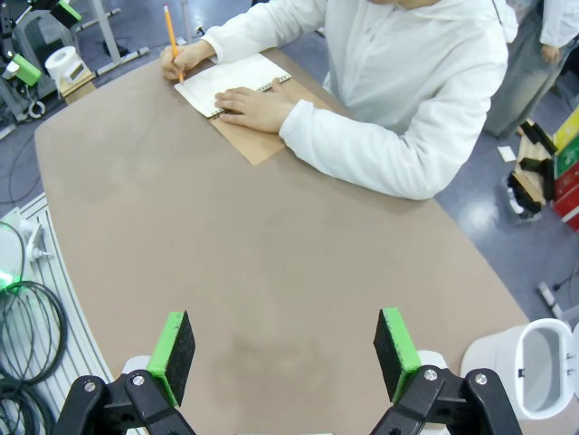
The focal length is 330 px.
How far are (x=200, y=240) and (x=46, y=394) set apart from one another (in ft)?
1.577

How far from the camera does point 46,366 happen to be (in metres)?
0.490

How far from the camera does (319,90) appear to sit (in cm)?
64.8

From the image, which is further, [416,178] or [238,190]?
[238,190]

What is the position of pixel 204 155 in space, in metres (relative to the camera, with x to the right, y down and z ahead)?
(-0.151, -0.121, 0.558)

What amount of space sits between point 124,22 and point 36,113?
3.780 feet

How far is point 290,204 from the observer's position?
0.526m

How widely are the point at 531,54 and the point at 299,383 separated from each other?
1805mm

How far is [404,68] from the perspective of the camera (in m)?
0.536

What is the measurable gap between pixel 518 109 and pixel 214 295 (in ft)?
6.570

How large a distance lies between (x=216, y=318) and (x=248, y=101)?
383 mm

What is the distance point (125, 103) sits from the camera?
1.993 ft

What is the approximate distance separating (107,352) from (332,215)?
406 mm

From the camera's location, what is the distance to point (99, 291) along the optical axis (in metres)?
0.440

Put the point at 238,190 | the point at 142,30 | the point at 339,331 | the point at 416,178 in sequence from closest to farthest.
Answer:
the point at 339,331, the point at 416,178, the point at 238,190, the point at 142,30

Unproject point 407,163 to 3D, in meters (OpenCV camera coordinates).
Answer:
(0.183, -0.096, 0.489)

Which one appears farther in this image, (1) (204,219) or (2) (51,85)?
(2) (51,85)

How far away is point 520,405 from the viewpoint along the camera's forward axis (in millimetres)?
278

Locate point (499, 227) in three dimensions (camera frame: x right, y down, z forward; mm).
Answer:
(1157, 18, 1570)

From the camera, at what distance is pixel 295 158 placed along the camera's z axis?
1.853ft

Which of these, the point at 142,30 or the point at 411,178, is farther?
the point at 142,30

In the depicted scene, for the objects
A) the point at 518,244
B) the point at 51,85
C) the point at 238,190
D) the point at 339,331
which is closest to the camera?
the point at 339,331

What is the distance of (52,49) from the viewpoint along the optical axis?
1.678 m
